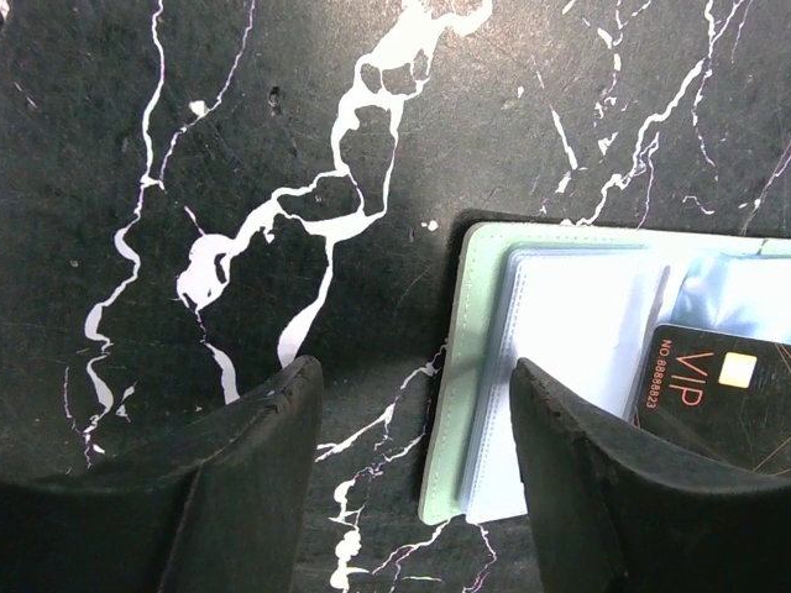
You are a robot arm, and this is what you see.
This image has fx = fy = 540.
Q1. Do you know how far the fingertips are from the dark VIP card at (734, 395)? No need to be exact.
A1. 10 cm

